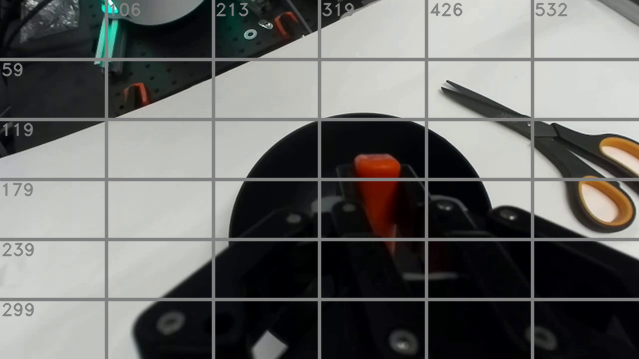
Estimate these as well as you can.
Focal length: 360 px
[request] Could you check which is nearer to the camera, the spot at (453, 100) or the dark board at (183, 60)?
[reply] the spot at (453, 100)
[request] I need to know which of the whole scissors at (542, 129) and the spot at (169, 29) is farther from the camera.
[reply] the spot at (169, 29)
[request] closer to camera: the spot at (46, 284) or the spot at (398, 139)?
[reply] the spot at (398, 139)
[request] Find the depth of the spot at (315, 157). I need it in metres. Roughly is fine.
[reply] 0.31 metres
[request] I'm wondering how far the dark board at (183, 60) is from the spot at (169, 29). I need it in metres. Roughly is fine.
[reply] 0.08 metres
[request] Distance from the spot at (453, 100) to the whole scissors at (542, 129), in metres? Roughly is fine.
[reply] 0.08 metres
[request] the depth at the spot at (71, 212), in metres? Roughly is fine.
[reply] 0.37 metres
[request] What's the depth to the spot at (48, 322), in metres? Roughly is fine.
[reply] 0.34 metres
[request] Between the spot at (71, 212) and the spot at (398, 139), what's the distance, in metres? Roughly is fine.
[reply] 0.33 metres
